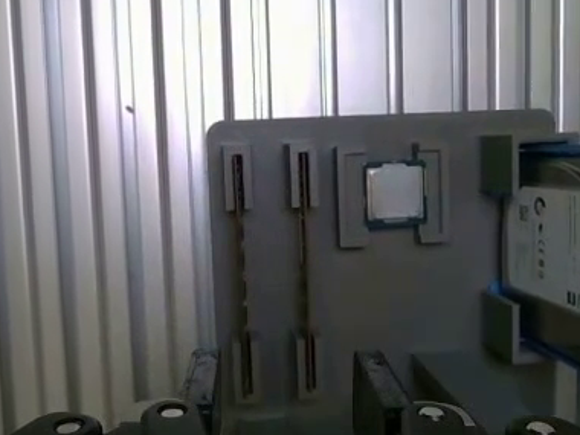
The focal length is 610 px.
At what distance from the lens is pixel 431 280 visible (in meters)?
0.368

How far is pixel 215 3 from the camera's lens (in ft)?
1.121

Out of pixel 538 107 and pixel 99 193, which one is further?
pixel 538 107

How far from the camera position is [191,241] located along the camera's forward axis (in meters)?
0.355

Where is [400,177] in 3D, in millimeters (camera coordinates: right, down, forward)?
(62, -23, 347)

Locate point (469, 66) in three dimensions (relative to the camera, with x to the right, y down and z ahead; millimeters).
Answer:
(106, -90, 364)

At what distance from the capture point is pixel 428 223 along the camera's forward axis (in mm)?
356

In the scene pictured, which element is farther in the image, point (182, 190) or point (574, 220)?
point (182, 190)

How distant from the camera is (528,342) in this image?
343 millimetres

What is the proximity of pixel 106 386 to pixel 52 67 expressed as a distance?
191mm

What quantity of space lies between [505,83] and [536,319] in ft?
0.457

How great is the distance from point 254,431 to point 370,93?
0.209 m

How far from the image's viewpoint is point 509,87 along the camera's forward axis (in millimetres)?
369

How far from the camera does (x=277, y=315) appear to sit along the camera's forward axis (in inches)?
14.08

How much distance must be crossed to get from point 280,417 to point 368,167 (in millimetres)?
158

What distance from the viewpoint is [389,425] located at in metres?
0.119

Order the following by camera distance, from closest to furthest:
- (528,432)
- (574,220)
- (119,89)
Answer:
(528,432)
(574,220)
(119,89)

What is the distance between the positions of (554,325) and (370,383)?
0.712ft

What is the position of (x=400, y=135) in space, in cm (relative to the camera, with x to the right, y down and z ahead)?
(6.4, -4.8, 35.5)

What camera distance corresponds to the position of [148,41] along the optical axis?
0.339 m

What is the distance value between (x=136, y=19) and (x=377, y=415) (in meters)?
0.282

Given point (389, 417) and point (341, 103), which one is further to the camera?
point (341, 103)

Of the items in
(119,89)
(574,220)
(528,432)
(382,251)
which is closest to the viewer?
(528,432)
